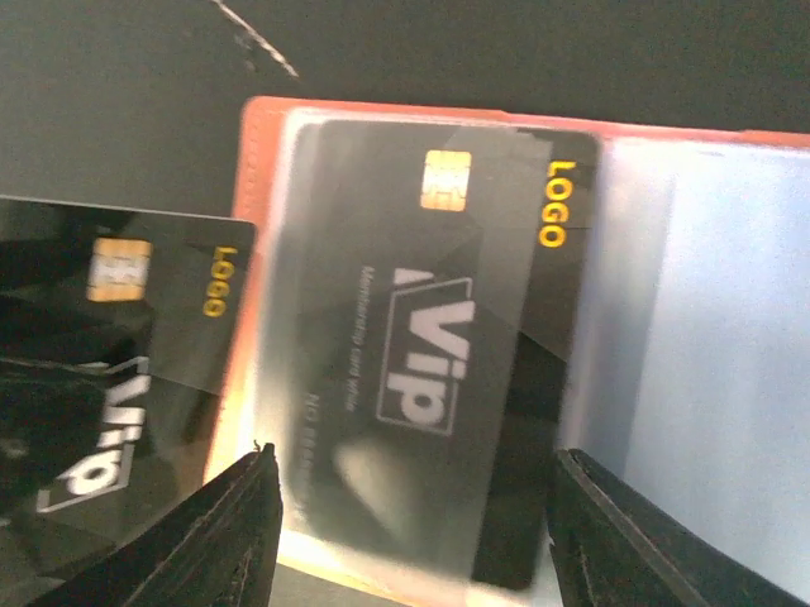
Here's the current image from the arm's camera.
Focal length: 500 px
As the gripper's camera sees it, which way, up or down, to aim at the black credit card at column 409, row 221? up
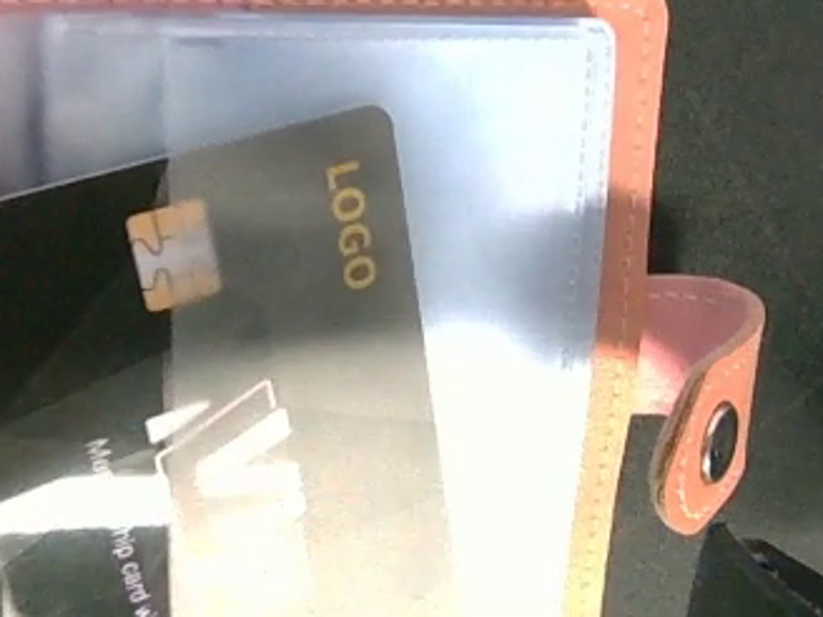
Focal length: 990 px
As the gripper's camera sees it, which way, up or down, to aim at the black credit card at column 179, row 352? up
